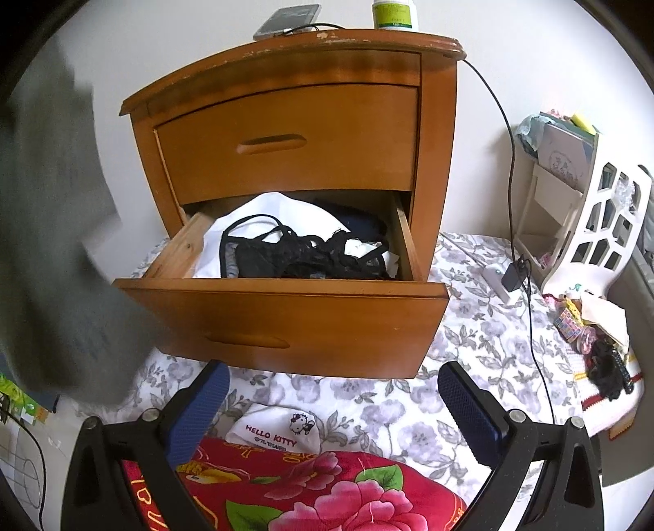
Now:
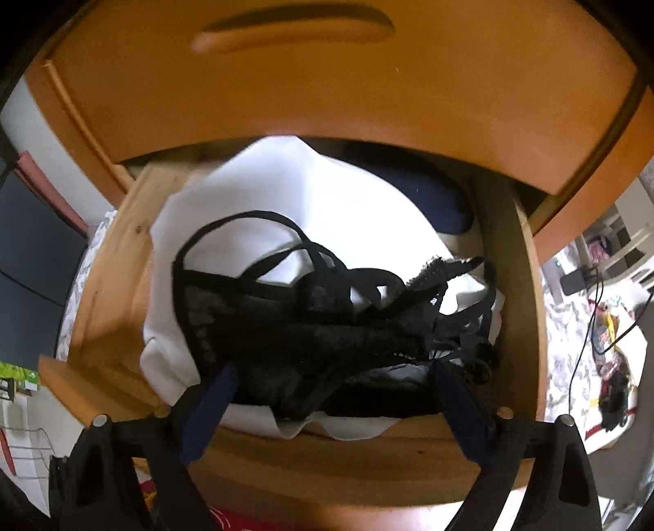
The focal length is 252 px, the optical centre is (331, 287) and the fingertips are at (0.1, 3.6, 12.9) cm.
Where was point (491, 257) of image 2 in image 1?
[393, 241]
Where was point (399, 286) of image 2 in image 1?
[321, 241]
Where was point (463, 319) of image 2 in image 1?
[364, 259]
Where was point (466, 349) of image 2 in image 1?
[367, 272]
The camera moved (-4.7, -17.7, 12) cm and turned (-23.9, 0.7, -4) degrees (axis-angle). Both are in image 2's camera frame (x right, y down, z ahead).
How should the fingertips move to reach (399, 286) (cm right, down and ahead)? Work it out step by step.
Same point in image 1: (321, 241)
Lens distortion: small
Corrected for the turn = (321, 241) rotated by (23.9, -0.7, 4) degrees = (324, 115)
Parallax in y = 115 − 286 = -171 px
Pixels from centre = 115 − 287 = -172 px
Depth = (focal length × move down − pixels from centre × move ahead) ÷ parallax = (252 × (-17.7) − (-172) × 12) ÷ (-171) = (-4460.4 − (-2064)) ÷ (-171) = -2396.4 ÷ (-171) = 14.0 cm
Right of the camera = (x − centre x) × depth ÷ focal length = (399 − 331) × 14.0 ÷ 252 = 3.8 cm
Down from the camera = (y − centre y) × depth ÷ focal length = (286 − 287) × 14.0 ÷ 252 = -0.1 cm
Offset = (right, down, depth) − fingertips = (3.8, -0.1, 14.0) − (0.1, 3.6, 12.9) = (3.7, -3.7, 1.1) cm
If I closed now, would that point be between the fingertips? no
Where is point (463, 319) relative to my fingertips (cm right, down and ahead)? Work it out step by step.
Same point in image 1: (364, 259)
Lens distortion: significant, but it mostly cancels in the depth
Corrected for the turn = (364, 259) rotated by (23.9, -0.7, 4) degrees = (372, 143)
Parallax in y = 143 − 319 = -176 px
Pixels from centre = 143 − 287 = -144 px
Depth = (focal length × move down − pixels from centre × move ahead) ÷ parallax = (252 × (-17.7) − (-144) × 12) ÷ (-176) = (-4460.4 − (-1728)) ÷ (-176) = -2732.4 ÷ (-176) = 15.5 cm
Right of the camera ≈ 9.1 cm
Down from the camera ≈ 2.2 cm
Offset = (right, down, depth) − fingertips = (9.1, 2.2, 15.5) − (0.1, 3.6, 12.9) = (9.0, -1.4, 2.6) cm
If I closed now, would that point be between the fingertips? no
